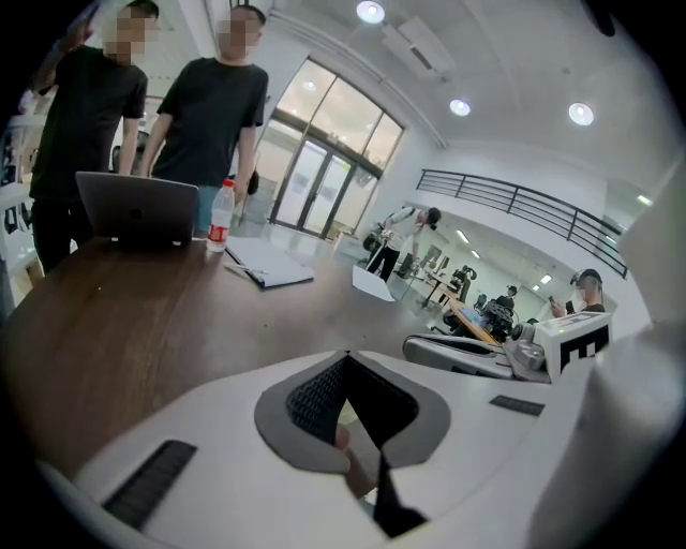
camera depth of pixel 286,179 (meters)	3.59
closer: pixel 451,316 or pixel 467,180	pixel 451,316
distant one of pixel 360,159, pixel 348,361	pixel 360,159
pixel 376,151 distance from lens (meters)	4.14
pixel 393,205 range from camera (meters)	4.86
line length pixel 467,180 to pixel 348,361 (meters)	5.61
